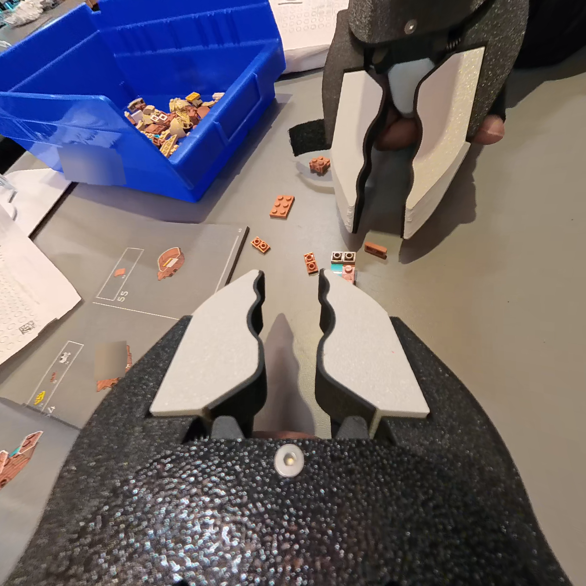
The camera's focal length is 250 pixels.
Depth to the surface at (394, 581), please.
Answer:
3.6 centimetres
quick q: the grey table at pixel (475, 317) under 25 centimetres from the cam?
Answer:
Yes
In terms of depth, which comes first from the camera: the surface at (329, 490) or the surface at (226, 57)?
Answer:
The surface at (329, 490)
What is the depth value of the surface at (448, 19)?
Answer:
11.9 centimetres
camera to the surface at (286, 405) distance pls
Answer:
14.9 centimetres
